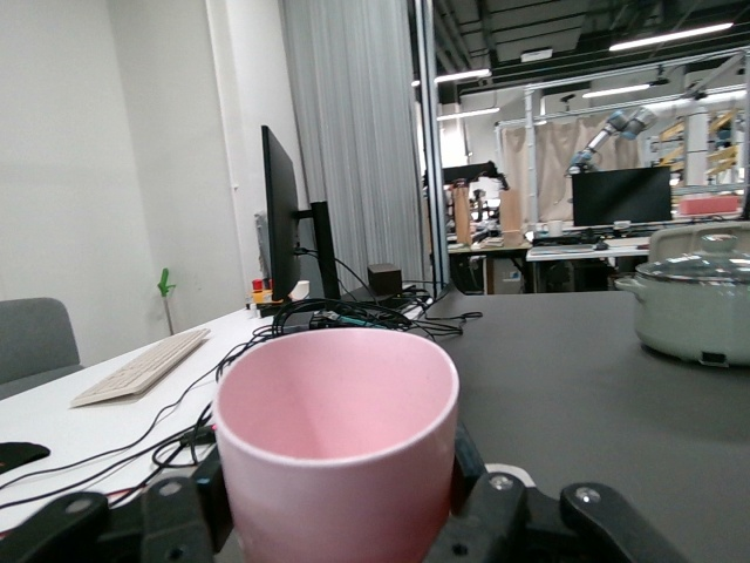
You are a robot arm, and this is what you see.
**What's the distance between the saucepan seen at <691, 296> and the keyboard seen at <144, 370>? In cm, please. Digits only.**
100.0

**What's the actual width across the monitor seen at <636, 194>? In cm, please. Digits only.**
29.9

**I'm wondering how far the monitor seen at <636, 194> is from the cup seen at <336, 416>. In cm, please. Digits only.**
304.5

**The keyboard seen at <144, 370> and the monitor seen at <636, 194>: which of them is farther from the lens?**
monitor

